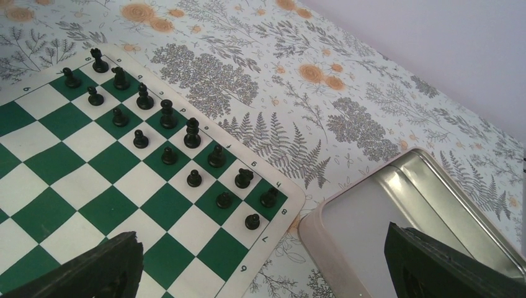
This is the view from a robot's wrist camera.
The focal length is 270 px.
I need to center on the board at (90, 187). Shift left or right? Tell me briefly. Left, judging by the image.
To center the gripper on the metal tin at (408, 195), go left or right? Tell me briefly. That's right.
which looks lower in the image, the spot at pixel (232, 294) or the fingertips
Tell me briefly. In the image, the spot at pixel (232, 294) appears lower than the fingertips.
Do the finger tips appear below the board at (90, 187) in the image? Yes.
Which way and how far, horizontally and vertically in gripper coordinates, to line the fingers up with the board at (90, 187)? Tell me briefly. Go 17.7 centimetres to the left and 7.2 centimetres down.
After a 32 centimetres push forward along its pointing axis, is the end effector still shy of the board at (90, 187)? no
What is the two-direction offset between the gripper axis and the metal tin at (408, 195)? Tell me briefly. Go 18.2 centimetres to the right and 13.0 centimetres down.
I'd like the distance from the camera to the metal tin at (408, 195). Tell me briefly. It's about 34.9 centimetres away.
